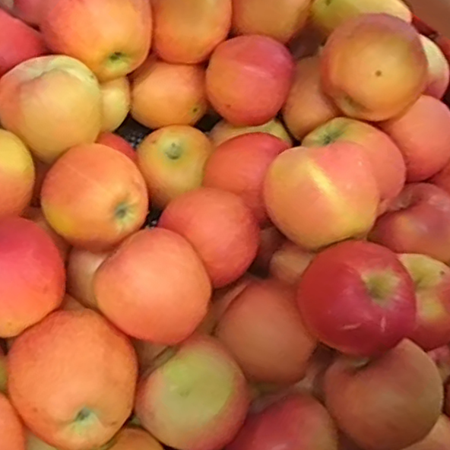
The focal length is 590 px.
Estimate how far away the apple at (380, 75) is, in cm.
41.4
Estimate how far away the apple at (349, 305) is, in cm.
35.6
